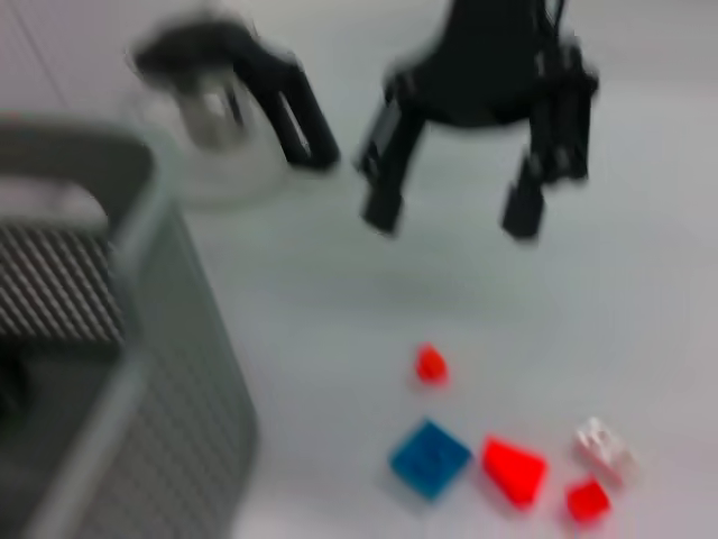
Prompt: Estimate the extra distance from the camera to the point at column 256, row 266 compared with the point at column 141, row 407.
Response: around 23.5 cm

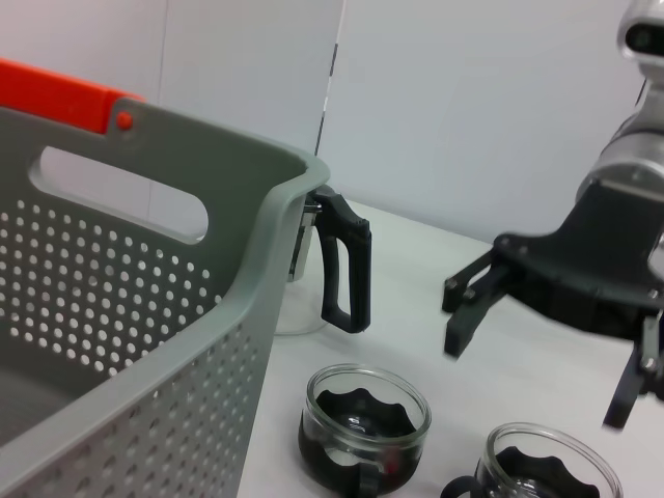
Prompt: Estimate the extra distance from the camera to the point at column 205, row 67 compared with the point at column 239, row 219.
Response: around 28.9 cm

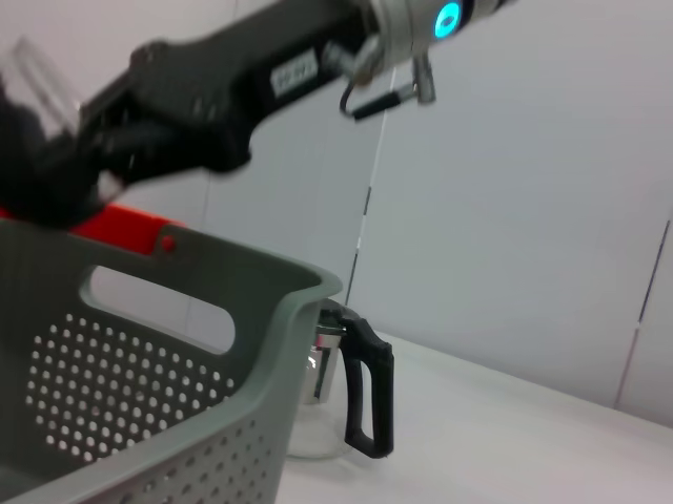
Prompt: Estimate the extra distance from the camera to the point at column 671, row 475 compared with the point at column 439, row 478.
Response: around 10.5 cm

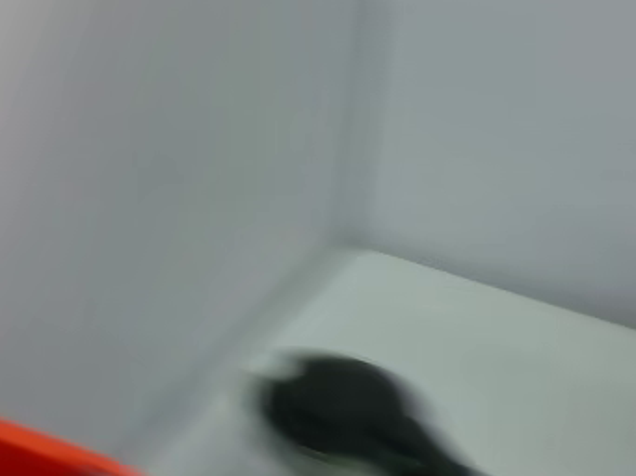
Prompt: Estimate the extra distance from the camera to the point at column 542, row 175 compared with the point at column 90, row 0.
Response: around 31.5 cm

